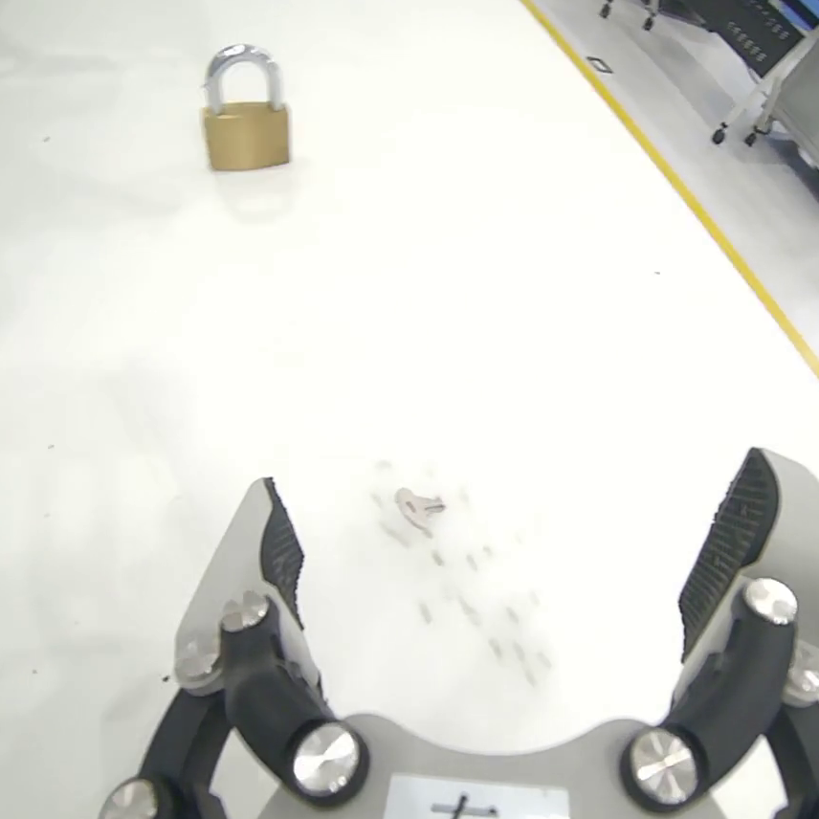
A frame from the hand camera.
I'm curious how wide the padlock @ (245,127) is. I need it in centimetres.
4.3 centimetres
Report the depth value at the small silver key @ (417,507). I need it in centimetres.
20.5 centimetres
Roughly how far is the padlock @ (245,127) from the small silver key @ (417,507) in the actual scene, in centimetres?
22.1 centimetres
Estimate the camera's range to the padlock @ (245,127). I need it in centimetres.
23.2 centimetres
